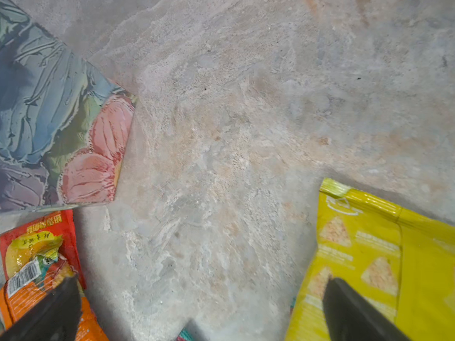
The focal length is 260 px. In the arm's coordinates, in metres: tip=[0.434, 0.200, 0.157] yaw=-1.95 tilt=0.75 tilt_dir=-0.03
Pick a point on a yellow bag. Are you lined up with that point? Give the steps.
Yellow bag: at (434, 274)
Going straight down, the gripper lands at: (250, 244)
Error right in the image ~ 0.118 m
Error up in the image ~ -0.010 m
Image right, in the arm's axes = (cos(yaw), sin(yaw)) = (cos(-1.95), sin(-1.95)) = (-0.370, -0.929)
Image up, in the arm's axes = (-sin(yaw), cos(yaw)) = (0.929, -0.370)
Move = error right * image right + error up * image up = 0.118 * (-0.370, -0.929) + (-0.010) * (0.929, -0.370) = (-0.053, -0.106) m
Target = tip + move = (0.434, 0.200) + (-0.053, -0.106) = (0.381, 0.094) m
Distance to move = sqrt((-0.053)**2 + (-0.106)**2) = 0.119 m
Lined up (within 0.02 m)? 0.119 >= 0.02, so no
